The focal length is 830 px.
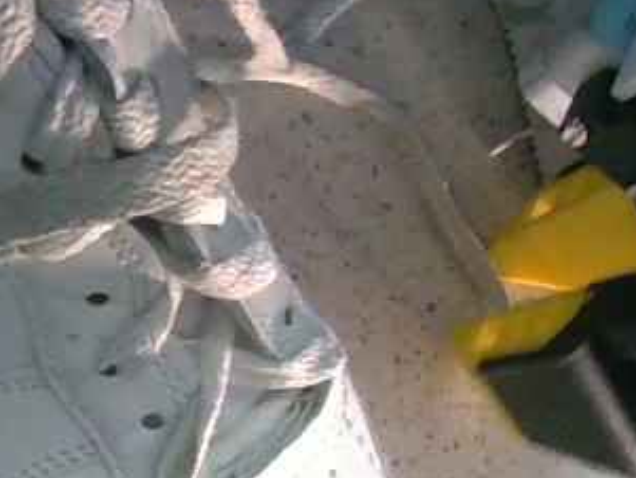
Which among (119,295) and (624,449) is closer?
(119,295)

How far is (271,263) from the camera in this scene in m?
0.140

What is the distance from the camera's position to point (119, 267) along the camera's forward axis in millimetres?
123

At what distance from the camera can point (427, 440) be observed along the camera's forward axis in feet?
0.871

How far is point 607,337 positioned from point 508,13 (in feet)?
0.438

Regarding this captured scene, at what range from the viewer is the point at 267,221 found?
9.41 inches

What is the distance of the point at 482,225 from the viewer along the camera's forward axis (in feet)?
0.960

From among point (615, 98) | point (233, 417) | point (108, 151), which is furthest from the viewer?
point (615, 98)

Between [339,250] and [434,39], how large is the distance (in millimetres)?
86

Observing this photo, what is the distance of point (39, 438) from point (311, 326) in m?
0.052

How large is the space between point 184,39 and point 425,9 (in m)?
0.095

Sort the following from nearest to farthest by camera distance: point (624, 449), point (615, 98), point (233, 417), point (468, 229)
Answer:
point (233, 417)
point (615, 98)
point (624, 449)
point (468, 229)

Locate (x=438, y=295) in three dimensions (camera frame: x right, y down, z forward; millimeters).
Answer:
(39, 19, 276)

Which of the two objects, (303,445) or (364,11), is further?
(364,11)

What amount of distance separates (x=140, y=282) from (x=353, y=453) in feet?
0.218

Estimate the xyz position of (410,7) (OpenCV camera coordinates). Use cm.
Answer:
(3.0, -7.6, 28.4)

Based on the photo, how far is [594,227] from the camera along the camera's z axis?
10.11 inches

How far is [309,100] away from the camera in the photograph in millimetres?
253

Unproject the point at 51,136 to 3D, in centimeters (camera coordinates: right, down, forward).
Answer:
(-3.5, -1.3, 10.7)

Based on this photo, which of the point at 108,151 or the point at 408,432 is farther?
the point at 408,432

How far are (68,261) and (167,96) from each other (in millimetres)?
29

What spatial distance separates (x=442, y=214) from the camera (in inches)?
11.09

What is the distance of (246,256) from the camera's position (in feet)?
0.437
